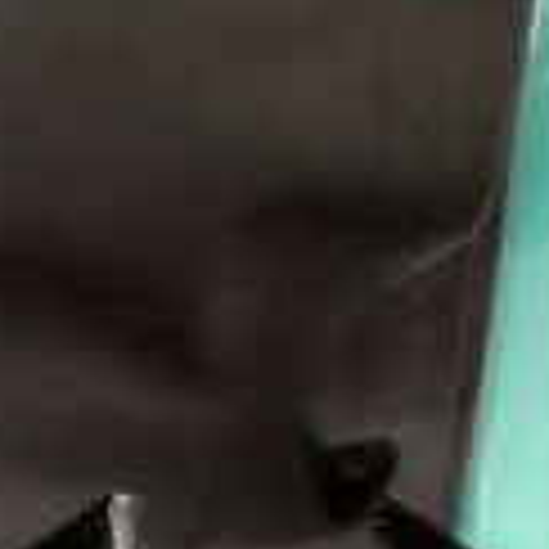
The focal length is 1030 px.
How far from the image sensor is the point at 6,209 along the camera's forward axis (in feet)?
0.725

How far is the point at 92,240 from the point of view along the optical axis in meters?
0.220

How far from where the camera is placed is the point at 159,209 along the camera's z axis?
8.54 inches

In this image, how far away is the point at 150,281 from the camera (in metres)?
0.218

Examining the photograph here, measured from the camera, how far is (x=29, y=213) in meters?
0.221

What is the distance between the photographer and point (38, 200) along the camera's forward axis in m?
0.220

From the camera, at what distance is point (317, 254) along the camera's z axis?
21.5 cm

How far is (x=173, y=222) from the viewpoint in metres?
0.217
